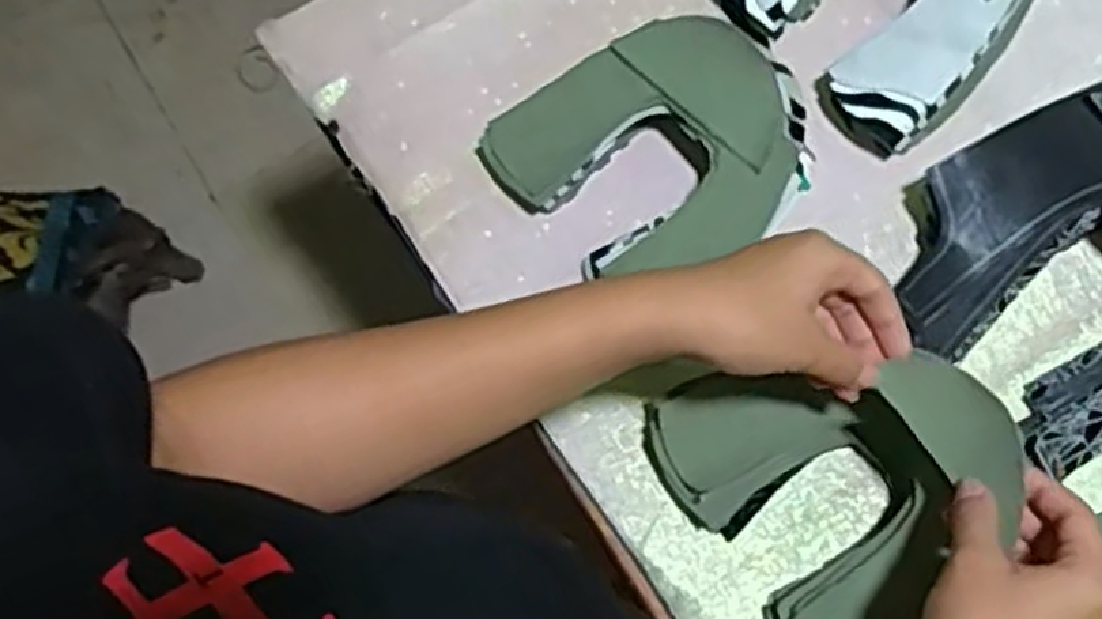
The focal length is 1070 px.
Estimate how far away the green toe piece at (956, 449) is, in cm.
48.5
